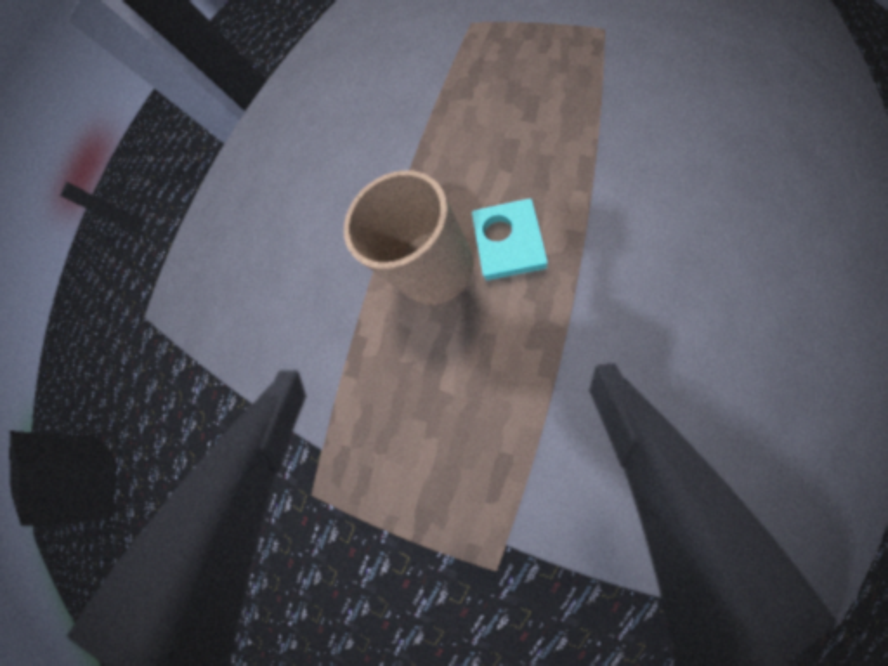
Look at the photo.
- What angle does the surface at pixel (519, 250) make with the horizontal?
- 0°
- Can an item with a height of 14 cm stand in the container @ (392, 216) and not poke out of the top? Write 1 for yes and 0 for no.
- 0
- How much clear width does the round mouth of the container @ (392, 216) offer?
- 7 cm
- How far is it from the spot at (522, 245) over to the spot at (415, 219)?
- 10 cm
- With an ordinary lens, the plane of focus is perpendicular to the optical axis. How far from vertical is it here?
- 71°
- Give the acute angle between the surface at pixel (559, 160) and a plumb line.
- 90°
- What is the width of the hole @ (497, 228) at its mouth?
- 3 cm
